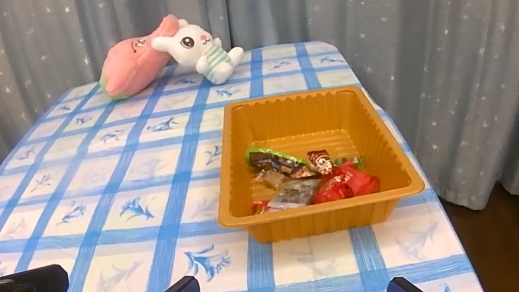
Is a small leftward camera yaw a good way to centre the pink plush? Yes.
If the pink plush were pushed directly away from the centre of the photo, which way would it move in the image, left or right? Left.
